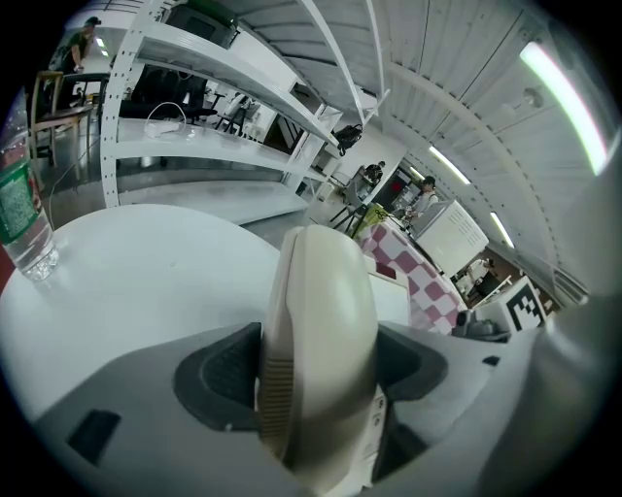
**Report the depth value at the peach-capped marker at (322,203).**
This image doesn't seem to have a peach-capped marker in it.

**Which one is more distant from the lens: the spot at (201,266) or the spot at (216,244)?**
The spot at (216,244) lies farther out.

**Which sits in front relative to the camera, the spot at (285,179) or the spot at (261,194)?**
The spot at (261,194) is closest.

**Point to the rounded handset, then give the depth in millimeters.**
(316,341), 55 mm

